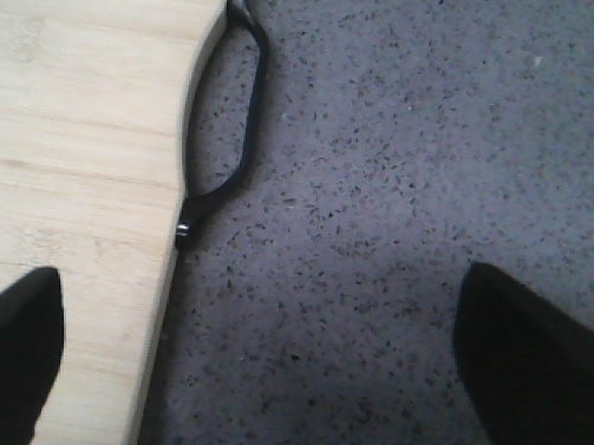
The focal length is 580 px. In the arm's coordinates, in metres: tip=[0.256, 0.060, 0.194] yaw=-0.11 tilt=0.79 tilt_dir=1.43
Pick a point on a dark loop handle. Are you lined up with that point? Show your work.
Dark loop handle: pixel (198, 205)
Where the gripper would land if lowered straight down: (266, 348)
Error right in the image ≈ -0.022 m
Error up in the image ≈ 0.045 m
Image right, in the arm's axes = (cos(yaw), sin(yaw)) = (cos(-0.11), sin(-0.11)) = (0.994, -0.110)
Image up, in the arm's axes = (-sin(yaw), cos(yaw)) = (0.110, 0.994)
Move = error right × image right + error up × image up = -0.022 × (0.994, -0.110) + 0.045 × (0.110, 0.994) = (-0.017, 0.047) m
Goal = tip + move = (0.256, 0.060) + (-0.017, 0.047) = (0.239, 0.107) m
Length of the move = √((-0.017)² + 0.047²) = 0.050 m
Lined up (within 0.02 m)? 0.050 ≥ 0.02, so no
